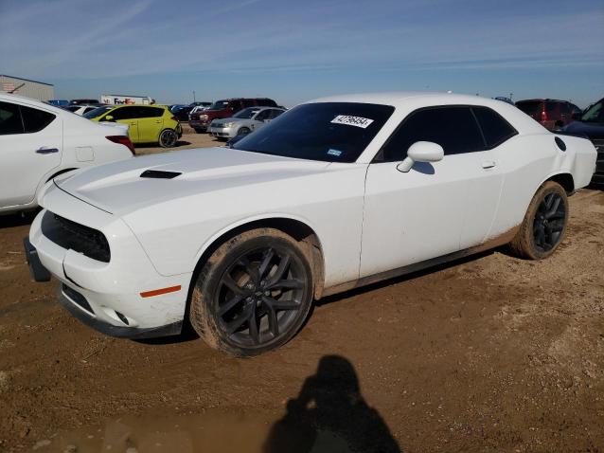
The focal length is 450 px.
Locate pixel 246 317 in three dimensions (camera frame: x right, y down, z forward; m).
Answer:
(-0.33, 0.54, 2.66)

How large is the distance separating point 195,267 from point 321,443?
1093mm

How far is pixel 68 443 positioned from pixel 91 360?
27.9 inches

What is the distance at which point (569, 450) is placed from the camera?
207 centimetres

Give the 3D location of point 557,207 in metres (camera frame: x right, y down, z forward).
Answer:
(2.52, -0.19, 4.41)

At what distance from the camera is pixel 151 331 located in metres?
2.38

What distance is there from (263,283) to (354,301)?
109 centimetres

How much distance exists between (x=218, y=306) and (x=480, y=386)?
1556 millimetres

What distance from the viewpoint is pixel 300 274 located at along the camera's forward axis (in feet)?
9.20

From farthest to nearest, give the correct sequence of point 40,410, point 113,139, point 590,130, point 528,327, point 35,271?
point 590,130 > point 113,139 > point 528,327 > point 35,271 > point 40,410

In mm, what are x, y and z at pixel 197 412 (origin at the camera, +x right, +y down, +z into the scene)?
(-534, 950, 2279)

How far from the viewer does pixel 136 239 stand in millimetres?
2187

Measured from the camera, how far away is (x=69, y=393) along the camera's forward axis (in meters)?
2.39

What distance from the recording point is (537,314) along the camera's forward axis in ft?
11.2

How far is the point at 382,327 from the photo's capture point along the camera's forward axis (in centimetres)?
318

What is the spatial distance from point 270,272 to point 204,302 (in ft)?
1.61

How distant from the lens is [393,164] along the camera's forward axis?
10.1 ft

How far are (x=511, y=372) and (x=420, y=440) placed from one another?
88 cm

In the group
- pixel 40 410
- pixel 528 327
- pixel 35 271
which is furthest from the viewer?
pixel 528 327

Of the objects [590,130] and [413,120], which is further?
[590,130]

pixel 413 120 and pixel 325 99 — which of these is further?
pixel 325 99

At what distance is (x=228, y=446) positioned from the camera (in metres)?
2.06

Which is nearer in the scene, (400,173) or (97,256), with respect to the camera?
(97,256)
